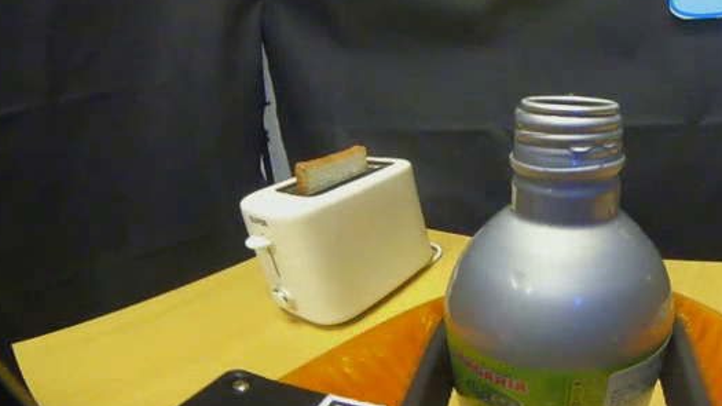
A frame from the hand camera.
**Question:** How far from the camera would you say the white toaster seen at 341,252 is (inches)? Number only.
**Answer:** 19.7

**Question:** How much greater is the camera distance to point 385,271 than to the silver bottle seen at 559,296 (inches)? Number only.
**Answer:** 17.7

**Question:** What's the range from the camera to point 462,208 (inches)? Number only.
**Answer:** 30.2

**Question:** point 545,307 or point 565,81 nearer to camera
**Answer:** point 545,307

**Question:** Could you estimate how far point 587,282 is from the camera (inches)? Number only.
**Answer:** 3.5

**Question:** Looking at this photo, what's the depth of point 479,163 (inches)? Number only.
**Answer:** 28.0

